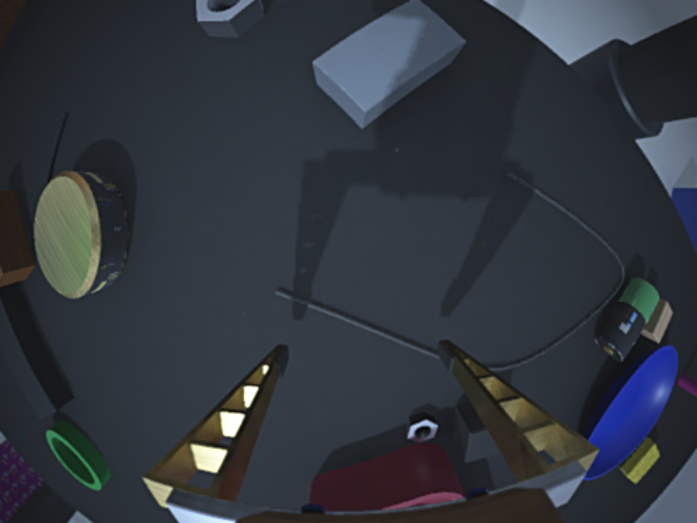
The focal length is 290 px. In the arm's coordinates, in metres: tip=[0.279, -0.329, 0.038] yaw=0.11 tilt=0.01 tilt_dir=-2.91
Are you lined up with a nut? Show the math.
Nut: at (422, 431)
Where the gripper would land: (362, 336)
Offset right in the picture: about 0.044 m
Offset up in the picture: about -0.076 m
Picture right, in the arm's axes = (cos(yaw), sin(yaw)) = (cos(0.11), sin(0.11)) = (0.994, 0.110)
Picture up, in the arm's axes = (-sin(yaw), cos(yaw)) = (-0.110, 0.994)
Move = offset right * picture right + offset up * picture up = 0.044 * (0.994, 0.110) + (-0.076) * (-0.110, 0.994) = (0.052, -0.071) m
New position = tip + move = (0.279, -0.329) + (0.052, -0.071) = (0.331, -0.400) m
Length of the move = sqrt(0.052^2 + (-0.071)^2) = 0.088 m
Lined up (within 0.02 m)? 0.088 >= 0.02, so no
